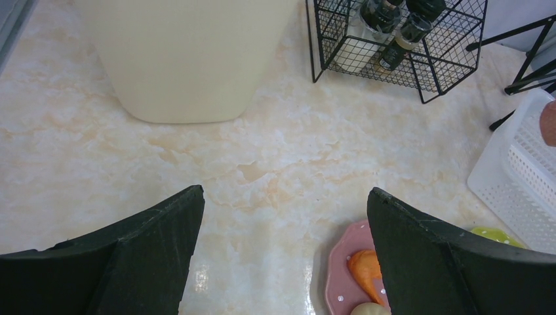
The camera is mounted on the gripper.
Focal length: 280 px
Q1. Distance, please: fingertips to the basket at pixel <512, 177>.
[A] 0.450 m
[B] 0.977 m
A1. A

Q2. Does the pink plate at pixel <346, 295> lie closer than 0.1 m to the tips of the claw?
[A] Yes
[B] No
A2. B

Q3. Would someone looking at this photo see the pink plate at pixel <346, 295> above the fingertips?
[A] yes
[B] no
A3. B

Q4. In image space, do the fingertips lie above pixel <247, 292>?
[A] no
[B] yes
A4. B

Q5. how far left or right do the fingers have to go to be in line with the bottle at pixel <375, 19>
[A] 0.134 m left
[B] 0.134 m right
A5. B

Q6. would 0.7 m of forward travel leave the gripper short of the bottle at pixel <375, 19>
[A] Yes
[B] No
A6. B

